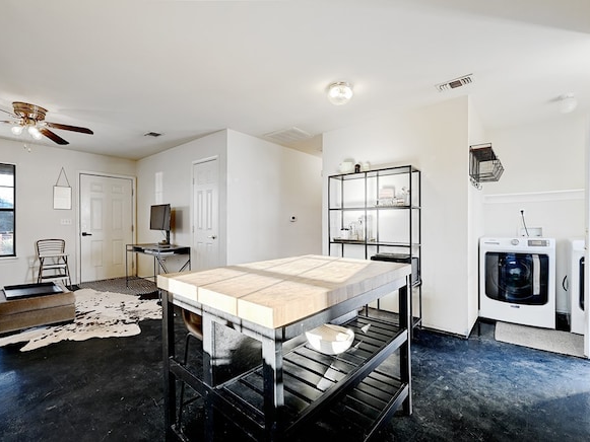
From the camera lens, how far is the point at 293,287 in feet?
3.83

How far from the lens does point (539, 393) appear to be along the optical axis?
2022 mm

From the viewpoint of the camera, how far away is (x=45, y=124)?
3.35 m

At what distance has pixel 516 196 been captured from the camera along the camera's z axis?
386cm

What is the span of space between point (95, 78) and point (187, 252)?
2.87m

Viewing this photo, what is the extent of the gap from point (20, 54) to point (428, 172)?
381 centimetres

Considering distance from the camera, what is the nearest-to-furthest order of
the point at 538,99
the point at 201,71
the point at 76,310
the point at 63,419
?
the point at 63,419
the point at 201,71
the point at 538,99
the point at 76,310

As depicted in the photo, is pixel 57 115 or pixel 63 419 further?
pixel 57 115

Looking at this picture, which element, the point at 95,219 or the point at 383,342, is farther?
the point at 95,219

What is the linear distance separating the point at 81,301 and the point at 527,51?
5.70 meters

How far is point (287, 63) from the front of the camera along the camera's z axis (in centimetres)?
241

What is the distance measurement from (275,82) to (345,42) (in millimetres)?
833

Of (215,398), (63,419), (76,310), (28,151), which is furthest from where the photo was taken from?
(28,151)

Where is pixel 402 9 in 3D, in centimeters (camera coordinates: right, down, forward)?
(66, -130, 180)

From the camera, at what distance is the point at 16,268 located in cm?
472

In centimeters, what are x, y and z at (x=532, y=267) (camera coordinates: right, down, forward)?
(261, 51, 325)

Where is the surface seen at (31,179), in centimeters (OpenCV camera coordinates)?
(-450, -70, 490)

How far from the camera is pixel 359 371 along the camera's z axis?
131cm

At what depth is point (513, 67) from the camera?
8.04ft

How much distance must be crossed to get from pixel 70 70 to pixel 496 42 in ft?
11.1

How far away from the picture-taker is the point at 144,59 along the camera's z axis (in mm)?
2321

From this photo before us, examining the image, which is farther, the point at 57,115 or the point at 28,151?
the point at 28,151

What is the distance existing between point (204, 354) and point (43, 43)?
2.51 metres
